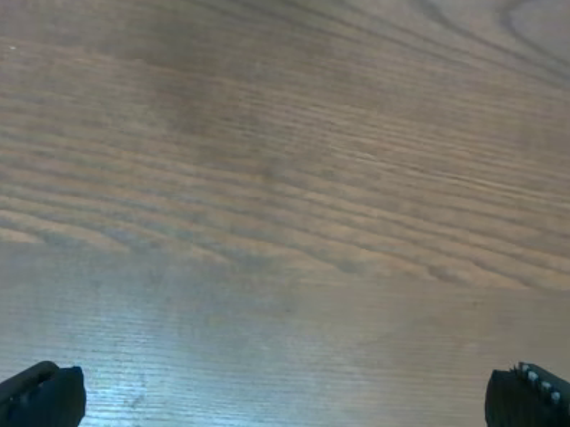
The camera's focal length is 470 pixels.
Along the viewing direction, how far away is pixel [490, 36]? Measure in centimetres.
roughly 42.0 centimetres
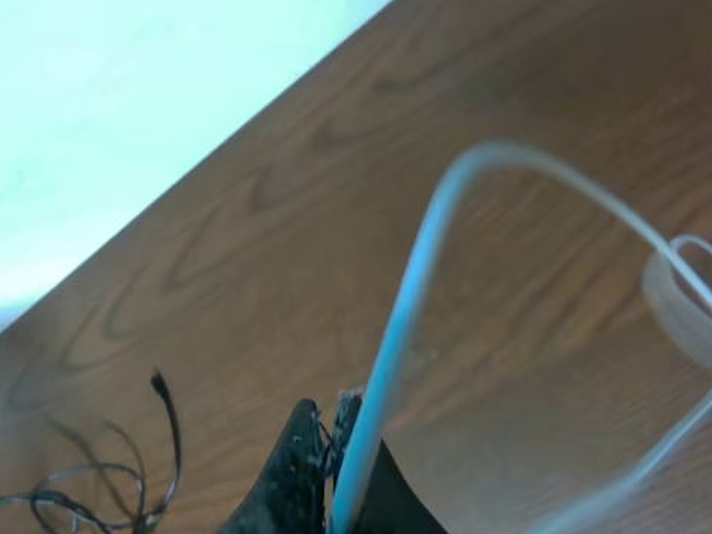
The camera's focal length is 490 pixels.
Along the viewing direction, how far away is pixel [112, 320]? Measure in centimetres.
roughly 55.4 centimetres
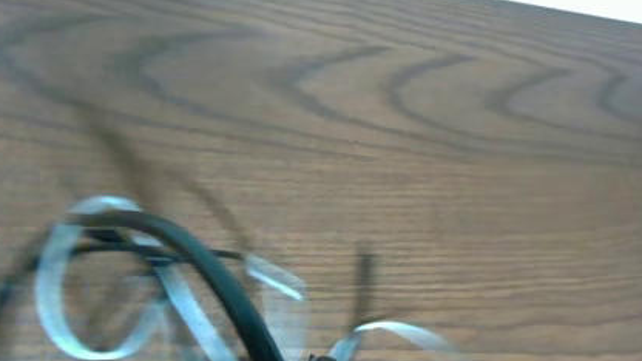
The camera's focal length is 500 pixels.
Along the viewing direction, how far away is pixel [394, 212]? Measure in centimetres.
roughly 39.3 centimetres
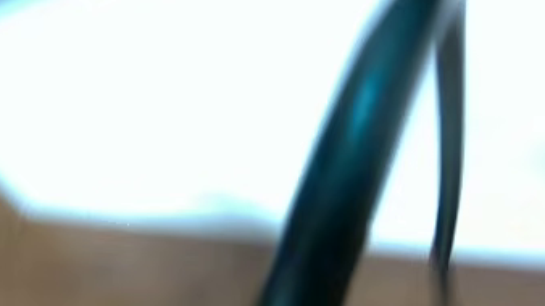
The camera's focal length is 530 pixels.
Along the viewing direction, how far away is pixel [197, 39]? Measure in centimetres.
roughly 45.4 centimetres
